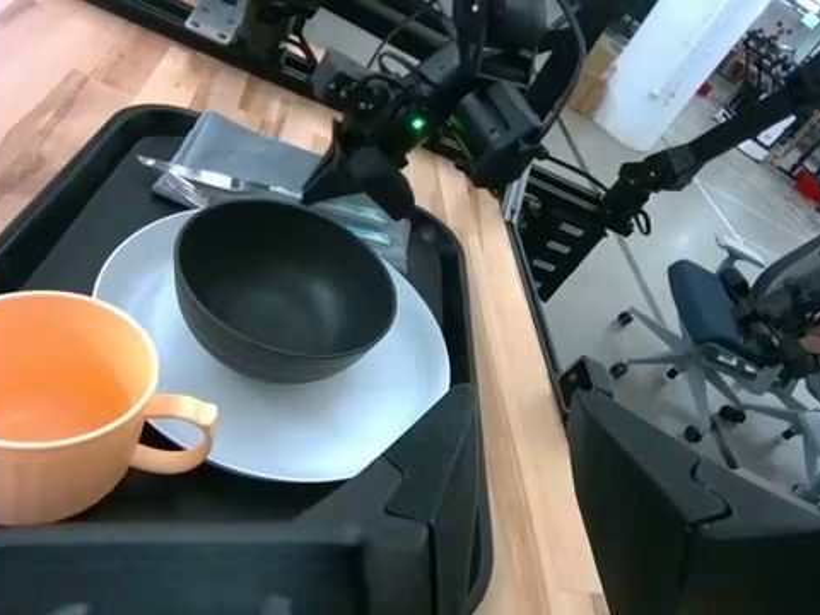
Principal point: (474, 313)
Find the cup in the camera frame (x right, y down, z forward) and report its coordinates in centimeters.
[-24.1, 4.9, 30.7]
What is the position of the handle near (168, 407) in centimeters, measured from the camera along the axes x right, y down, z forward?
[-15.8, 4.9, 28.4]
